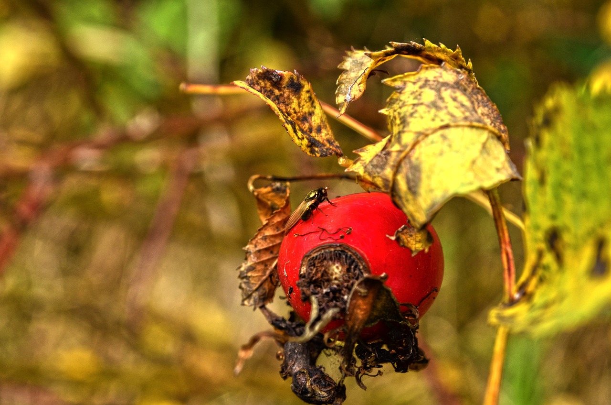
Question: will need to grip the red fruit at x=356, y=256, how wide is it
Measure in cm.
Answer: about 2 centimeters

Question: Planning a pinch grasp: is the dried leaf at x=436, y=142 narrower than the 3 centimeters finger gap?
Answer: yes

Question: So which is further, the dried leaf at x=436, y=142 or the thin twig at x=323, y=104?
Answer: the thin twig

Question: How far does the camera sit from the red fruit at x=356, y=256? Measure in cm.
Answer: about 10 centimeters

